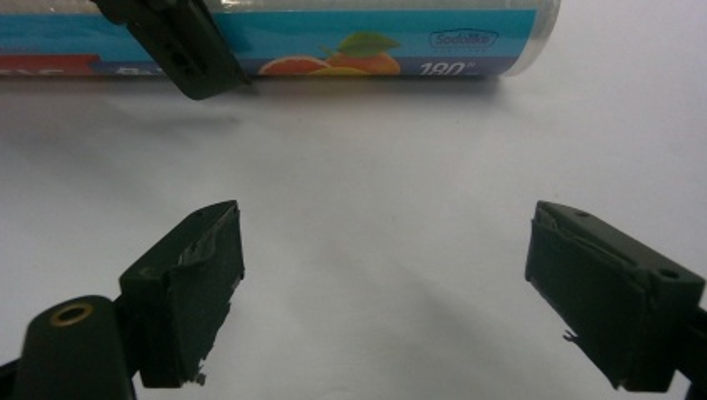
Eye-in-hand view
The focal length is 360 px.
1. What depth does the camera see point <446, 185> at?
Roughly 153 mm.
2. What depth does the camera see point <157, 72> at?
Roughly 160 mm.
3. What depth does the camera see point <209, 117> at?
Roughly 158 mm.
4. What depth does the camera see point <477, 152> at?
Roughly 165 mm.
